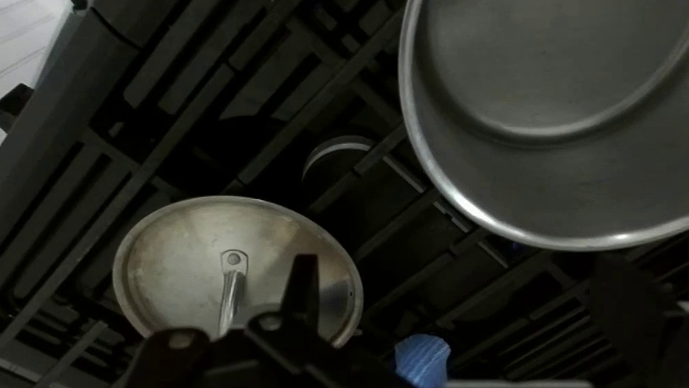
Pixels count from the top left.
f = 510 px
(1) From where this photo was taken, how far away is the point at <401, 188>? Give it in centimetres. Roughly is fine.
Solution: 38 centimetres
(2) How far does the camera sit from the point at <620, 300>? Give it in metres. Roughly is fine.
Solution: 0.14 metres
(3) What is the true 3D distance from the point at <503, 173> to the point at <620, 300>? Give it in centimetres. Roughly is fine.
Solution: 17 centimetres
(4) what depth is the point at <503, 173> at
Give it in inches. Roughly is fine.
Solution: 12 inches
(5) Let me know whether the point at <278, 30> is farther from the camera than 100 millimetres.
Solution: yes
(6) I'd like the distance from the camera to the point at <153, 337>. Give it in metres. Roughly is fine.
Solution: 0.11 metres
